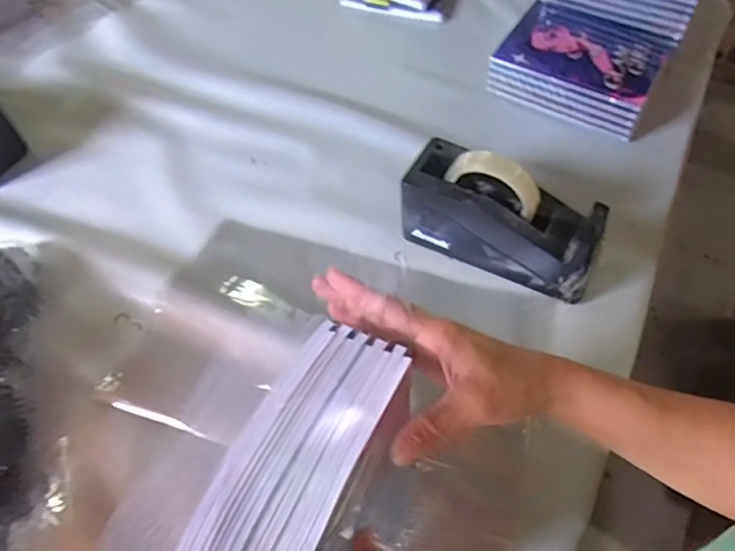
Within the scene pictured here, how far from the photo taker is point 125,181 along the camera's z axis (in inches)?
27.85

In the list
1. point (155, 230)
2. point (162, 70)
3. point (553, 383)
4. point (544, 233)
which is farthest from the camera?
point (162, 70)

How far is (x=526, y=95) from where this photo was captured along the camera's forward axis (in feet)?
2.36

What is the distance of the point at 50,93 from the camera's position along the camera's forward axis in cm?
79.6

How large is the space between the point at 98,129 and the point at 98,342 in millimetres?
294

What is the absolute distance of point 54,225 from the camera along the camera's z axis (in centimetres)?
67.2

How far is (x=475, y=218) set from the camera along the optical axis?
0.55 metres

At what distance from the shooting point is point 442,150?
23.11 inches

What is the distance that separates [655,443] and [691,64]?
0.63 m

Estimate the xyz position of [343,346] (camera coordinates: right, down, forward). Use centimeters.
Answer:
(-1.2, 4.2, 35.1)

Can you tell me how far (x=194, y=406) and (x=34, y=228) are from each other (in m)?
0.28

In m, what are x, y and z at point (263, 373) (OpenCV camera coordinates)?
(-0.090, 0.090, 0.549)

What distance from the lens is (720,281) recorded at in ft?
4.74

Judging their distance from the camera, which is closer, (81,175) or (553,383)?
(553,383)

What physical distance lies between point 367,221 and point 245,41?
343 millimetres

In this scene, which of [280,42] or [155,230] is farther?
[280,42]

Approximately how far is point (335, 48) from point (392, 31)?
86 millimetres

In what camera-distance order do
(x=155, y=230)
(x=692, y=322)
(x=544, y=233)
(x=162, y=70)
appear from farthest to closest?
(x=692, y=322), (x=162, y=70), (x=155, y=230), (x=544, y=233)

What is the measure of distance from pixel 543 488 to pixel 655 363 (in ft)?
3.49

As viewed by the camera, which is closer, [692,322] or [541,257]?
[541,257]

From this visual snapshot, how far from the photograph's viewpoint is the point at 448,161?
1.913ft

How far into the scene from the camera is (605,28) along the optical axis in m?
0.74

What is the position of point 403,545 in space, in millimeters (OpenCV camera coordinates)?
(30, 218, 463)
